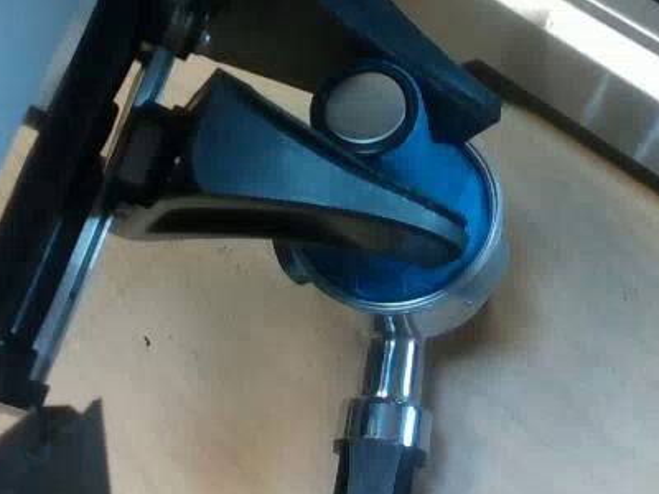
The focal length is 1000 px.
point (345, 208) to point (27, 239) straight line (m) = 0.063
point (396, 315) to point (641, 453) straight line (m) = 0.089
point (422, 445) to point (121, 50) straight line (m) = 0.138
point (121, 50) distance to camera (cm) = 19.1
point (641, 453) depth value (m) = 0.292
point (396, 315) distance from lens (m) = 0.263
